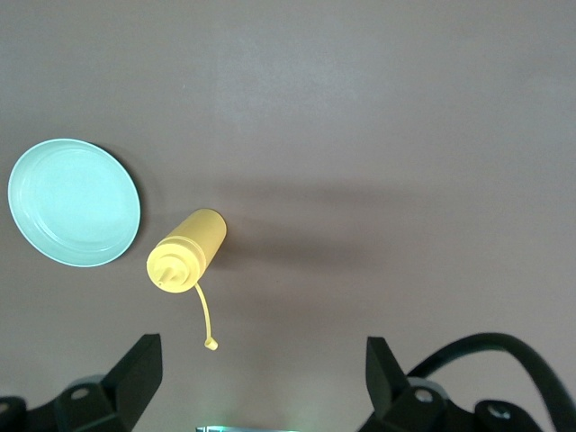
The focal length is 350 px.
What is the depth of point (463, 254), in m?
0.558
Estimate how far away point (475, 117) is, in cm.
50.4
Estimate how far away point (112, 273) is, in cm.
57.7
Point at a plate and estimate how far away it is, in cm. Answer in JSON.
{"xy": [73, 197], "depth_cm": 54.0}
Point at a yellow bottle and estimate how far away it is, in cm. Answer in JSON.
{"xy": [178, 260], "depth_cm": 38.5}
